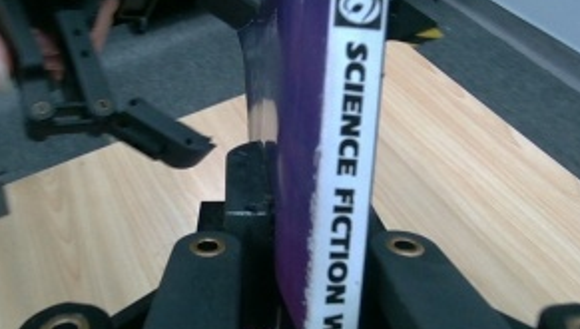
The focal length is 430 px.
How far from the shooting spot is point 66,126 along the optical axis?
0.16m

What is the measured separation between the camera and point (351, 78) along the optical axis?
0.183 feet

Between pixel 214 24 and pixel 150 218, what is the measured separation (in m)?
1.34

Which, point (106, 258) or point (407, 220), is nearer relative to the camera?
point (106, 258)

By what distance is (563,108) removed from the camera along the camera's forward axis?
54.47 inches

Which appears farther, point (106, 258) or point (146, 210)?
point (146, 210)

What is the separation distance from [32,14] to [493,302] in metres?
0.39

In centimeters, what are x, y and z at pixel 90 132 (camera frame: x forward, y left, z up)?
(17.0, 8.2, 1.3)

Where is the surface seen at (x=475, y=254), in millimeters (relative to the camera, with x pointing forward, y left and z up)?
(405, -162, -79)

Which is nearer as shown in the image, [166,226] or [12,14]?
[12,14]

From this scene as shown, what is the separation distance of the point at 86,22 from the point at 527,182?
0.43m

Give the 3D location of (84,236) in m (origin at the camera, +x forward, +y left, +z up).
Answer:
(0.390, 0.193, -0.068)

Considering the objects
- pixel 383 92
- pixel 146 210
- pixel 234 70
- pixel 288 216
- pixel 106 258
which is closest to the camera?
pixel 288 216

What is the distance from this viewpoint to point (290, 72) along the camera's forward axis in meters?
0.07

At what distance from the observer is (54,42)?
174mm

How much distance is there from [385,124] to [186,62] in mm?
1122

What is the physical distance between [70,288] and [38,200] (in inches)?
4.25

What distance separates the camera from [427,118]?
1.658ft

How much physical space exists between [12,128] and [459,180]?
131.4 centimetres

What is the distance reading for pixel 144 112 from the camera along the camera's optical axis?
6.71 inches

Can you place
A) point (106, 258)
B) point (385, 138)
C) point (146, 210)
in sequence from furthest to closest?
point (385, 138) → point (146, 210) → point (106, 258)

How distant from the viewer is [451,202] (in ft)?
1.43

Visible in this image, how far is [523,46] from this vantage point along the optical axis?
156.2 centimetres
